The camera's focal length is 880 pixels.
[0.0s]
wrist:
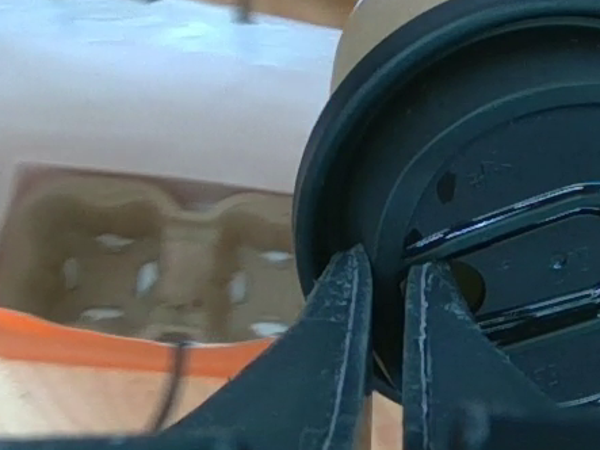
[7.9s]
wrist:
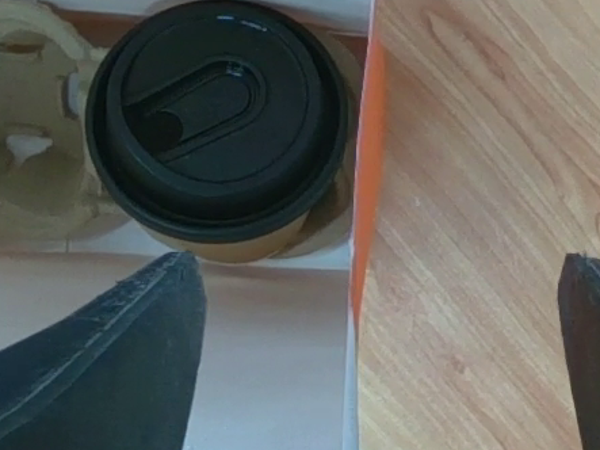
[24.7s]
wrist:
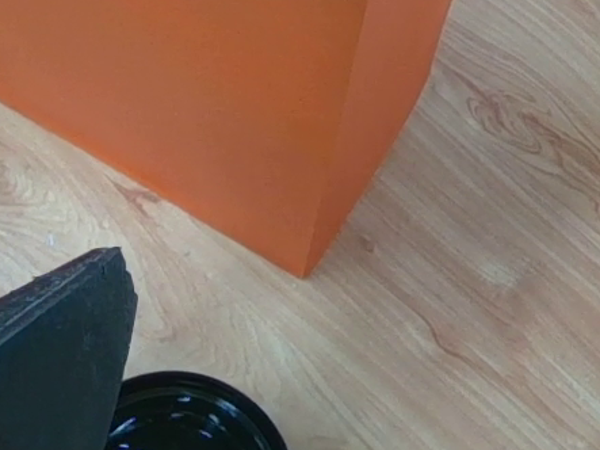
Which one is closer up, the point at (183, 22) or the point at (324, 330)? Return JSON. {"value": "point at (183, 22)"}
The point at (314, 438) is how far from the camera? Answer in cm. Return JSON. {"value_cm": 40.0}
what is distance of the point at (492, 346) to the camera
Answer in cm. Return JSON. {"value_cm": 41.7}
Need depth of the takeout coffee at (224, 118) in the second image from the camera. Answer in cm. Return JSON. {"value_cm": 29.3}
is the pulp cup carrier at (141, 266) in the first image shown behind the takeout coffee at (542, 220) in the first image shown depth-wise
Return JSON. {"value": true}
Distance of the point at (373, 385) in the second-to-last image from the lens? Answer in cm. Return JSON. {"value_cm": 42.8}
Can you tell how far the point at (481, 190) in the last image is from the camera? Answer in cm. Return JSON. {"value_cm": 44.2}
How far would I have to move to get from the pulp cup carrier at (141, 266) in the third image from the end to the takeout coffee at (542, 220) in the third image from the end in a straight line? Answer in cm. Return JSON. {"value_cm": 45.4}
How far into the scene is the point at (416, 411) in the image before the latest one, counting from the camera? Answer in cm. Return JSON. {"value_cm": 42.8}
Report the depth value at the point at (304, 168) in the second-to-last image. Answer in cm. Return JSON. {"value_cm": 29.2}
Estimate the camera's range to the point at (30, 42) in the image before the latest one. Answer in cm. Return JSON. {"value_cm": 39.0}
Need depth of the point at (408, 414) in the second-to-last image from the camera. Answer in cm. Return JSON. {"value_cm": 42.8}
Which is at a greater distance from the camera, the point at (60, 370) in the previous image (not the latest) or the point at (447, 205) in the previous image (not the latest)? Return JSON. {"value": "point at (447, 205) in the previous image (not the latest)"}
